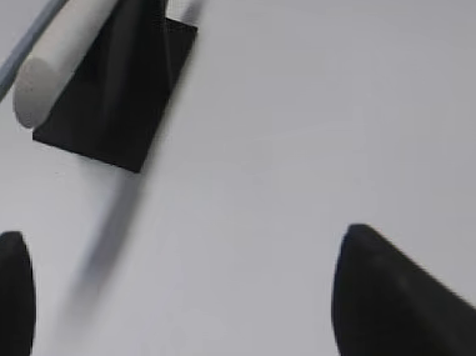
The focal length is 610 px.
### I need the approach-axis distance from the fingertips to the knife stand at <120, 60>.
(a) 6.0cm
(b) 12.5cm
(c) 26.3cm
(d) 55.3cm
(c)

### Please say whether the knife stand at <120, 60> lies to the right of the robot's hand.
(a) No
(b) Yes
(a)

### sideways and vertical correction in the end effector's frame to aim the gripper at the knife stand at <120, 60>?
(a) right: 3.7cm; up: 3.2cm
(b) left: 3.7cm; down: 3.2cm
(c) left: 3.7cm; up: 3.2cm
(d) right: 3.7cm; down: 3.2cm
(b)

